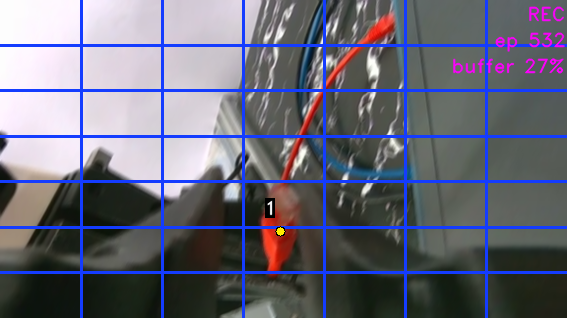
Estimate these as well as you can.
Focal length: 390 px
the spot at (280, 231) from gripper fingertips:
0.8 in.
